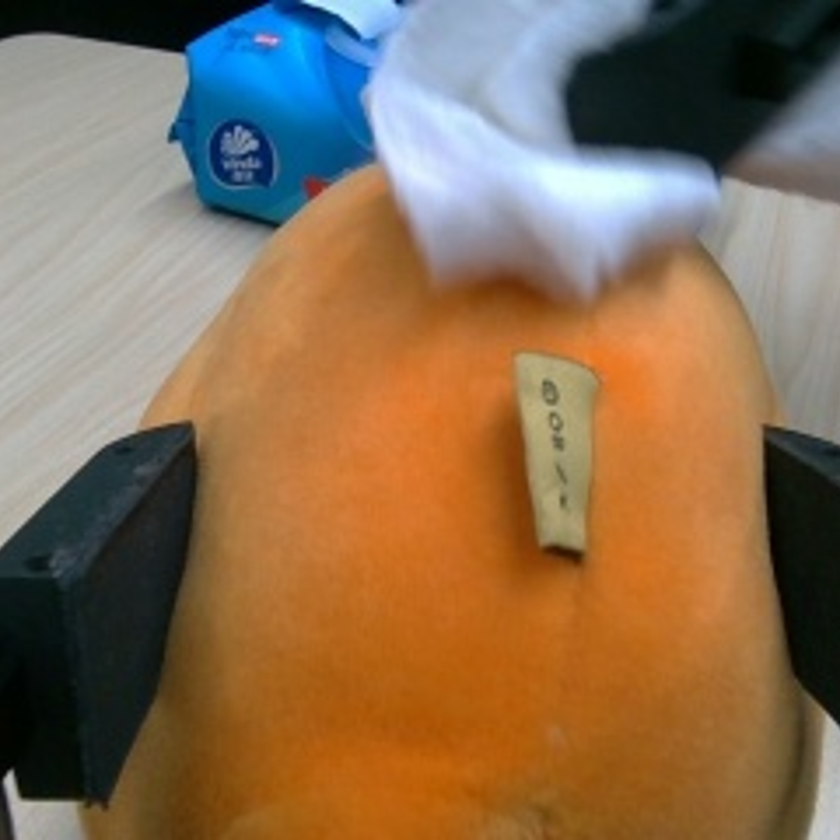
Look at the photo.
I'm curious how long the small tan tag is. (in inches) Digits only.
0.7
What depth does the camera see the white wipe at (inches)? Digits only.
3.2
